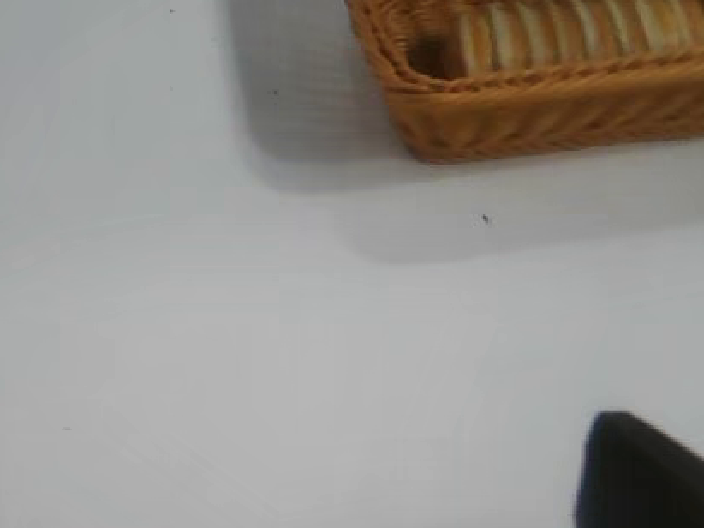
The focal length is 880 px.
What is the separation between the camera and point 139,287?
40.3cm

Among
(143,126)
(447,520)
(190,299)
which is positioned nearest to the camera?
(447,520)

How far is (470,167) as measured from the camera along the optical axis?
45.1cm

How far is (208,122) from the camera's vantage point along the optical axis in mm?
467

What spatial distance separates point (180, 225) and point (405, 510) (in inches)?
6.84

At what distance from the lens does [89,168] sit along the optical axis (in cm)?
44.4

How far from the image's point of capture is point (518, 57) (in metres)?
0.454

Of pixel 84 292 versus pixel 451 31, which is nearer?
pixel 84 292

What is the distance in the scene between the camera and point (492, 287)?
0.410 m

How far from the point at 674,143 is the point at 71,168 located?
12.11 inches

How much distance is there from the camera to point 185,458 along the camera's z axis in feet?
1.161

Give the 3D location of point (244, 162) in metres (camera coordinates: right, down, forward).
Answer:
(-0.055, -0.052, 0.450)

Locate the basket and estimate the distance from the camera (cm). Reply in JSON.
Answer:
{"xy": [572, 119], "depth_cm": 42.2}

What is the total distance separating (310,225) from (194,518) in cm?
15.2

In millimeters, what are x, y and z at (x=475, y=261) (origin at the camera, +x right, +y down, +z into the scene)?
(57, -1, 418)

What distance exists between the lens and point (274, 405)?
0.369 metres

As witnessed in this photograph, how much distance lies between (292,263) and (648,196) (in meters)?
0.179
